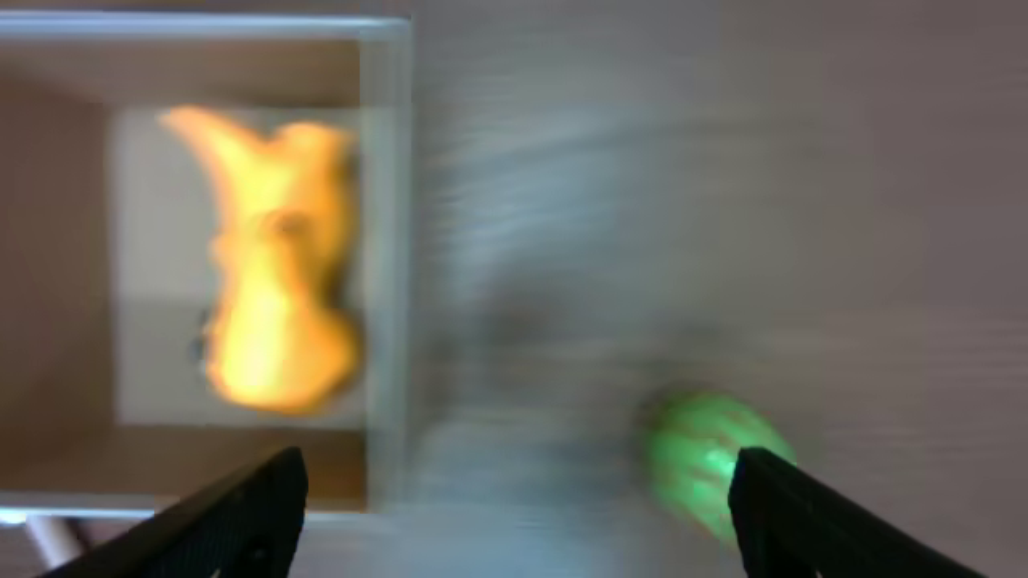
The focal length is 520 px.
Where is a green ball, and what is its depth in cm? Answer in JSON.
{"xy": [709, 426], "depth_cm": 24.8}
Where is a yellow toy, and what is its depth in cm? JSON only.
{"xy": [280, 337], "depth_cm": 24.0}
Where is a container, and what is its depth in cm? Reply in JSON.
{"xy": [122, 434], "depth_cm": 28.8}
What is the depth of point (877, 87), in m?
0.290
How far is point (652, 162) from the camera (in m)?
0.294
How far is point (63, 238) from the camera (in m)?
0.269
